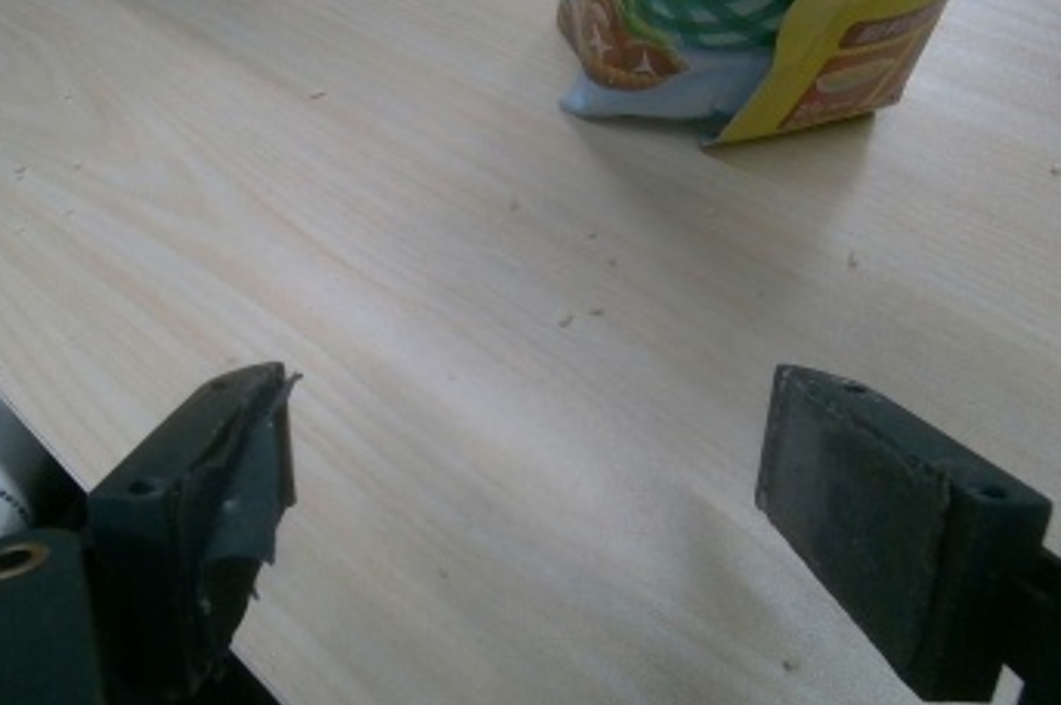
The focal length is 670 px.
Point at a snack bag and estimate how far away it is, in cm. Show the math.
Position in the image: (762, 57)
Edges: (583, 63), (914, 63)
Size in pixels = 914 - 583 = 331 px
Real size ≈ 6.6 cm
Depth = focal length * real size / size in pixels = 670 * 6.6 / 331 = 13.4 cm
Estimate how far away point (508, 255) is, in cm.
15.2
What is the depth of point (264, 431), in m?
0.083
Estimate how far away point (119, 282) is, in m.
0.161
